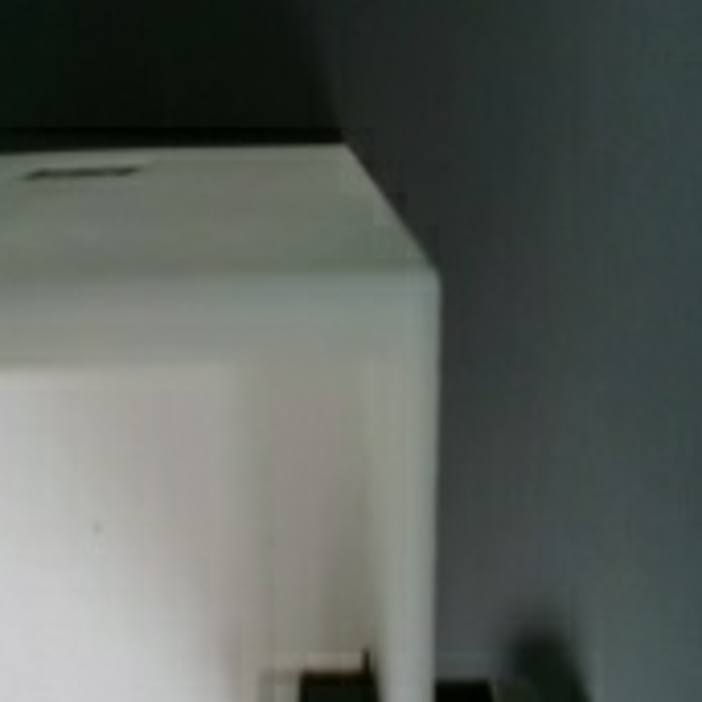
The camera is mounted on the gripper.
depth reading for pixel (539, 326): 7.3 in
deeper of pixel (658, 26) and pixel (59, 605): Pixel (658, 26)
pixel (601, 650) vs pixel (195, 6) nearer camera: Pixel (195, 6)
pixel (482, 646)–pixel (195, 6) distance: 5.2 in
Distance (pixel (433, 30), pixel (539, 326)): 2.2 in
